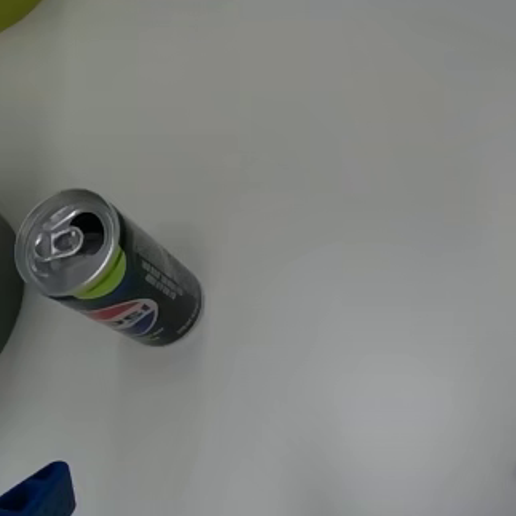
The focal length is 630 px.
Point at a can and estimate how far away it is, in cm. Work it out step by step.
Position in the image: (83, 251)
Opposite edges: (82, 313), (138, 229)
Span in pixels = sqrt((138 - 82)**2 + (313 - 229)**2) = 101 px
Physical span ~ 4.8 cm
Distance from the camera = focal length * physical span / span in pixels = 630 * 4.8 / 101 = 29.9 cm
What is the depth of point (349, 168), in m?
0.385
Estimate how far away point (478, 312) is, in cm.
34.3
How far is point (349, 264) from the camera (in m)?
0.366
